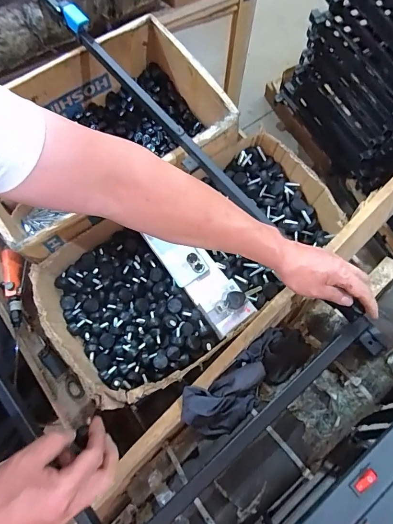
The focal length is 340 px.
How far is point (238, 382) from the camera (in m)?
0.522
